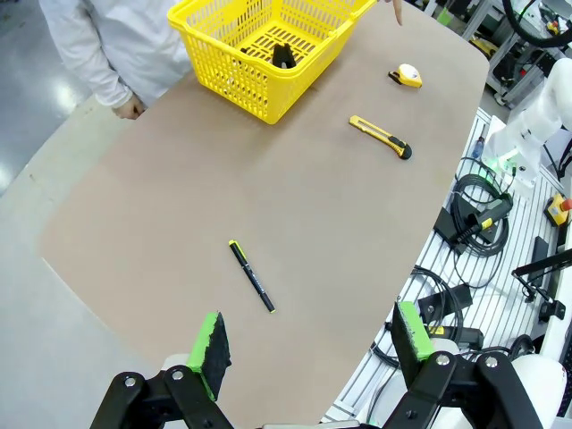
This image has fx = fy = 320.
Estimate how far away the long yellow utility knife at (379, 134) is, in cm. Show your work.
Real size: about 14.4 cm
Opposite edges: (352, 116), (410, 155)
Size in pixels = sqrt((410 - 352)^2 + (155 - 116)^2) = 70 px
Distance = focal length * real size / size in pixels = 320 * 14.4 / 70 = 65.8 cm
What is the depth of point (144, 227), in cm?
51.5
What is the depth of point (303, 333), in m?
0.505
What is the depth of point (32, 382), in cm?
110.9
